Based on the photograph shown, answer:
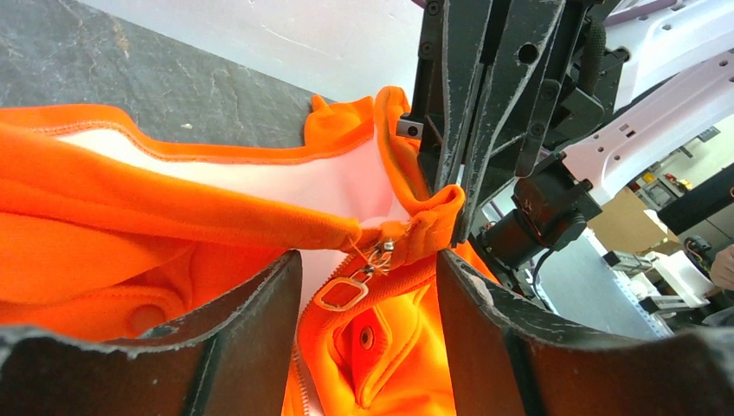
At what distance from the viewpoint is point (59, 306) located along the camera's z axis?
0.176 metres

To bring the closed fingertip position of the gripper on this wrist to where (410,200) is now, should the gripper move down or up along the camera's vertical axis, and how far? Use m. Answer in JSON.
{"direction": "up", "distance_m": 0.022}

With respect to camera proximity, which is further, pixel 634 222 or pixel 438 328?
pixel 634 222

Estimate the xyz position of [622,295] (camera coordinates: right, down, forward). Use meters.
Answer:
(0.493, 0.169, 0.732)

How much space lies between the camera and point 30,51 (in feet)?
0.925

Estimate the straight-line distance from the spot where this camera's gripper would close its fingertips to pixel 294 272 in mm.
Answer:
33

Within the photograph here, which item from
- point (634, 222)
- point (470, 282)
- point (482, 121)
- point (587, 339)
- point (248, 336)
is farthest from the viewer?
point (634, 222)

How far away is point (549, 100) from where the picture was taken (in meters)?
0.182

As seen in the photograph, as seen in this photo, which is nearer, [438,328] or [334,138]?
[438,328]

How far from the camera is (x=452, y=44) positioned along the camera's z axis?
6.18 inches

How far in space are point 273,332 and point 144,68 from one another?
0.348 metres

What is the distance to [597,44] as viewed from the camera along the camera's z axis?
245mm

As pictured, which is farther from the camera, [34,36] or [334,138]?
[334,138]

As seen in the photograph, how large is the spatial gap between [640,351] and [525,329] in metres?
0.032

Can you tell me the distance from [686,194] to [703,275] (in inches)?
113.51

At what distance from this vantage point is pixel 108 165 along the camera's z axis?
0.111 m

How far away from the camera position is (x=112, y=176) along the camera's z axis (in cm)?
11.2

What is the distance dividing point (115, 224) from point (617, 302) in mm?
797

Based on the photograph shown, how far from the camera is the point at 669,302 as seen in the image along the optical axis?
31.80 inches

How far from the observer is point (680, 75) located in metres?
0.363

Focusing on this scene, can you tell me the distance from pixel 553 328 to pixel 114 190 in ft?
0.408

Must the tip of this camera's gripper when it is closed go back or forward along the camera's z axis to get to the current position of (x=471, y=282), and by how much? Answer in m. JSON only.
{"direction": "back", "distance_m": 0.046}

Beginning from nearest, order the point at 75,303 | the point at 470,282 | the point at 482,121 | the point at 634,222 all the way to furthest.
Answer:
the point at 470,282, the point at 482,121, the point at 75,303, the point at 634,222

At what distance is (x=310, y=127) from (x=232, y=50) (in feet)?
0.502

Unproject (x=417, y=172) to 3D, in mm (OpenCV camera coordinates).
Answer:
(23, -19, 191)

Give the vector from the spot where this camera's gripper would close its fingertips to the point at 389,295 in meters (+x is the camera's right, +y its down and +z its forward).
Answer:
(0.010, 0.020, 0.018)

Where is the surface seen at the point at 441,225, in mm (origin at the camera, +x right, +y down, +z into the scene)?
(25, 6, 136)
